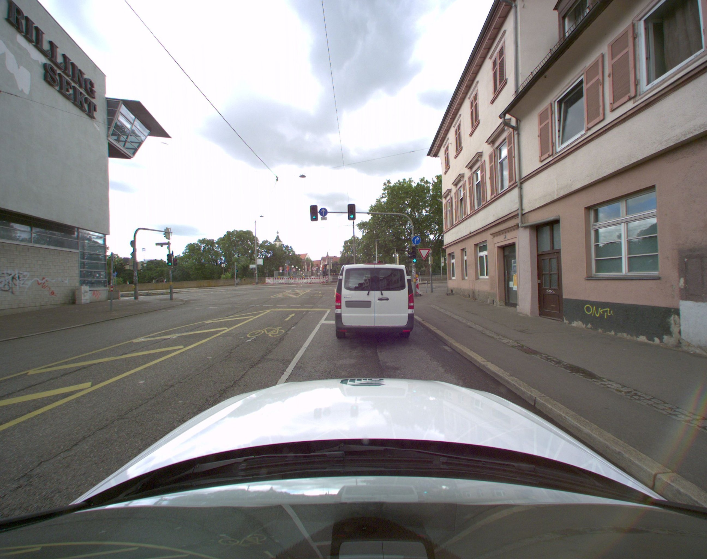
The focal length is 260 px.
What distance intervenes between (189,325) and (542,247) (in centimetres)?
1186

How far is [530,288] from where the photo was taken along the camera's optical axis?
904 centimetres

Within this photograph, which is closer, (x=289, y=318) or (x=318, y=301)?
(x=289, y=318)

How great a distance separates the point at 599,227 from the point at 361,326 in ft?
21.0

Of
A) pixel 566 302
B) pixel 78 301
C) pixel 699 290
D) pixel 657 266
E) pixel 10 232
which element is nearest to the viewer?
pixel 699 290

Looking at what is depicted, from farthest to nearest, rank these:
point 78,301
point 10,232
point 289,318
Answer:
point 78,301 → point 10,232 → point 289,318

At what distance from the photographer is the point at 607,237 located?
21.1 feet

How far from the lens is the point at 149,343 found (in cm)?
626

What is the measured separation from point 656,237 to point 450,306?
7417 millimetres

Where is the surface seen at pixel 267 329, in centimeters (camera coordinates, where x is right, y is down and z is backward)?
(-271, 149, -785)

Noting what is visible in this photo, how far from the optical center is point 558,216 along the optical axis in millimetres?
7694

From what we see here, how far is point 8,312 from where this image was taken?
12.7m

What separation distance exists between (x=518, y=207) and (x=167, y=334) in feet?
39.3

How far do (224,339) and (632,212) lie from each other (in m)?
9.88

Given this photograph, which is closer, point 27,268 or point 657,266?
point 657,266

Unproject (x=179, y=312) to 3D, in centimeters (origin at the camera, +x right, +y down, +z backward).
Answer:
(-842, 158, -1242)

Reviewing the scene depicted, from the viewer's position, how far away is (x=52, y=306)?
1499cm

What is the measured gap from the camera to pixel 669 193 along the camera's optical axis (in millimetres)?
4953

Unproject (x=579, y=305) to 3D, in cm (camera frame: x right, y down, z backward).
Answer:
(592, 73, -710)

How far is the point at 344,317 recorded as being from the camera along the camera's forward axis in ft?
19.5

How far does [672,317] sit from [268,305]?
13.6 m

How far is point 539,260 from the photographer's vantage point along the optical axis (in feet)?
29.2
